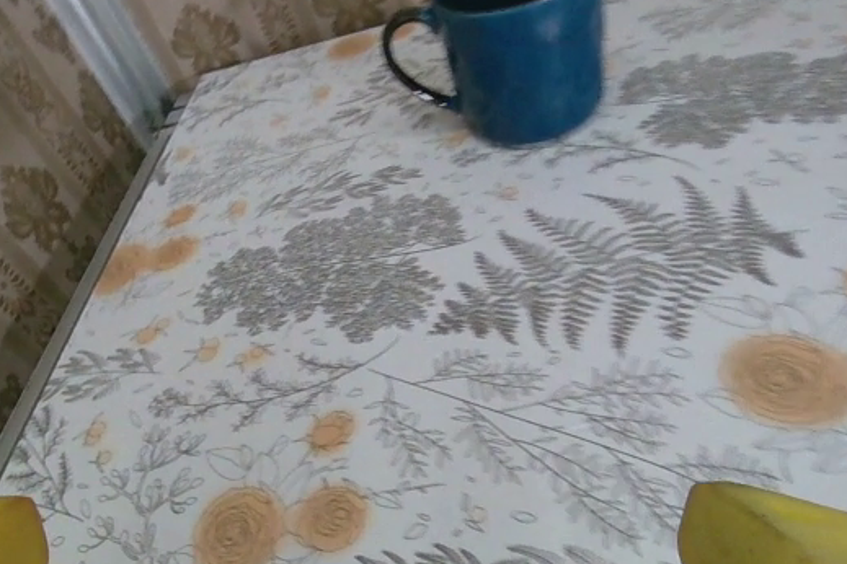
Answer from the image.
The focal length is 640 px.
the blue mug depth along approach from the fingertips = 25.8cm
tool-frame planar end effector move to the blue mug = 7.6cm to the right / 6.0cm up
